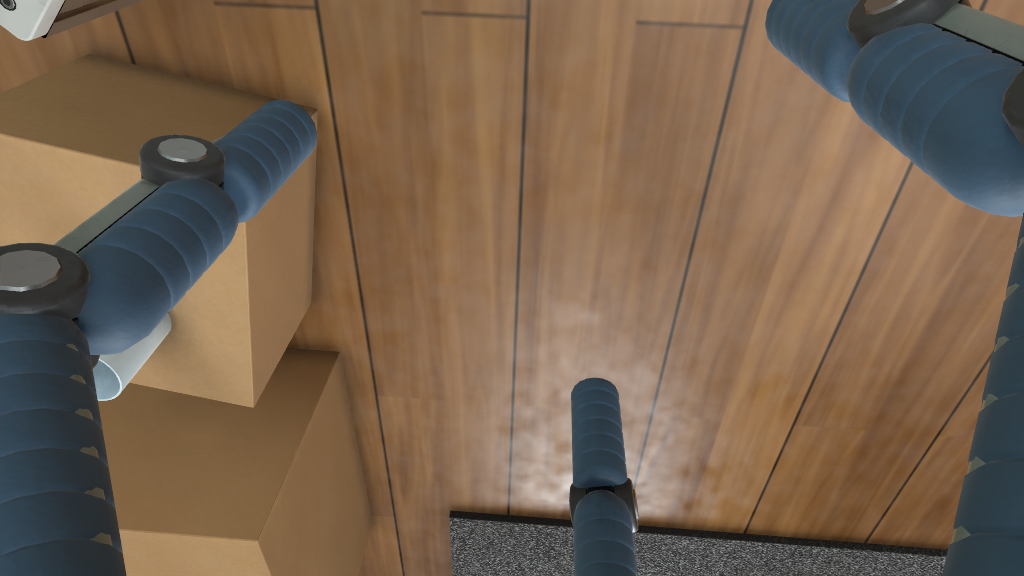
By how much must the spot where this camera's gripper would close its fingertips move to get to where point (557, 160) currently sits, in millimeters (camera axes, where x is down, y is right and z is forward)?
(-141, 47, 615)

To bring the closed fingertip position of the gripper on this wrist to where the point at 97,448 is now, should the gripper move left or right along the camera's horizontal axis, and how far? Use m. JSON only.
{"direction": "left", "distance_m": 0.062}

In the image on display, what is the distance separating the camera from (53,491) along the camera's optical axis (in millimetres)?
66

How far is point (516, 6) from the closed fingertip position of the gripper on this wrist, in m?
0.587

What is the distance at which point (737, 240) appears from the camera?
83.1 cm

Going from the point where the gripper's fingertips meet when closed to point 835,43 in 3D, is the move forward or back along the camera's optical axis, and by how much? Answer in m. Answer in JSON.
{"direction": "back", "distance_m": 0.063}

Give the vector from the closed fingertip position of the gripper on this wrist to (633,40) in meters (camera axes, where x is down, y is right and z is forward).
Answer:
(-0.258, 0.126, 0.522)

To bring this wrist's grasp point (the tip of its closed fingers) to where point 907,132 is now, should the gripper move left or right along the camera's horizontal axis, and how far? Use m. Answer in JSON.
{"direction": "right", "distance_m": 0.041}

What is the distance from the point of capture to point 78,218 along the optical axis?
61.9cm

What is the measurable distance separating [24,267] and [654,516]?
1276 millimetres

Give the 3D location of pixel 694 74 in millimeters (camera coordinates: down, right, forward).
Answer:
(-247, 212, 705)

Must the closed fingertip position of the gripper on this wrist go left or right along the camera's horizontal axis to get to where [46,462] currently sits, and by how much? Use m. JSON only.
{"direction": "left", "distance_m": 0.062}

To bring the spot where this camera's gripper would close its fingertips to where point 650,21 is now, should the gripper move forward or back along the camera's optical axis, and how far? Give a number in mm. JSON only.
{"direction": "forward", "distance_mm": 509}

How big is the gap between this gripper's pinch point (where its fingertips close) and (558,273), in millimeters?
722

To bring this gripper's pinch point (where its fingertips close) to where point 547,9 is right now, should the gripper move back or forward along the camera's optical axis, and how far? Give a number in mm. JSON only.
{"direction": "forward", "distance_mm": 509}

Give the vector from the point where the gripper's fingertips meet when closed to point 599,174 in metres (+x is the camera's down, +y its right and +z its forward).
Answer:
(-0.125, 0.102, 0.623)

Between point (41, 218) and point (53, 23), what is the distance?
281 mm

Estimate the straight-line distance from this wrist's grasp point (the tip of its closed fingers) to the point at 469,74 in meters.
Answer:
0.607

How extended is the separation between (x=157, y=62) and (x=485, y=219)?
44.6 centimetres

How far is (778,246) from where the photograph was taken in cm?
83.3
